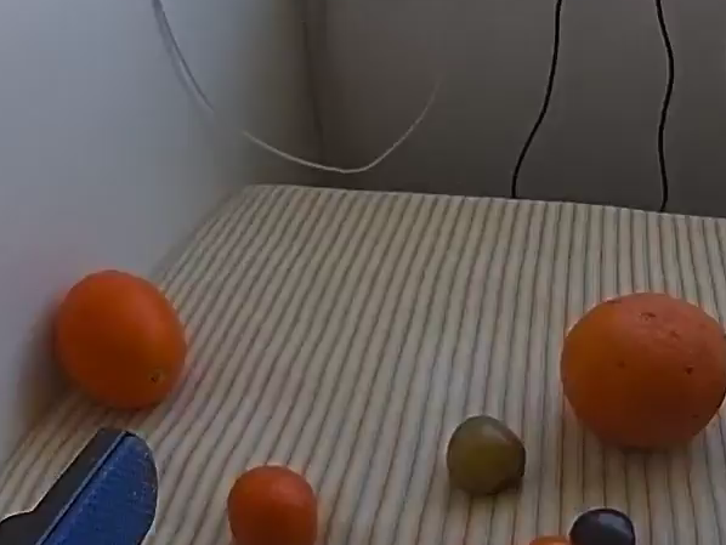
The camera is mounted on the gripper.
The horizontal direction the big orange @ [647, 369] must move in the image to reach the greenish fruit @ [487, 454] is left.
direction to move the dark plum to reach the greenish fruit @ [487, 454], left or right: left
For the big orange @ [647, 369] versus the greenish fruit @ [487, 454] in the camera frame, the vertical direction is up.
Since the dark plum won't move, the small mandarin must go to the right in the image to meet it.
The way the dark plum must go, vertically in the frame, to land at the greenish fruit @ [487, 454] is up.
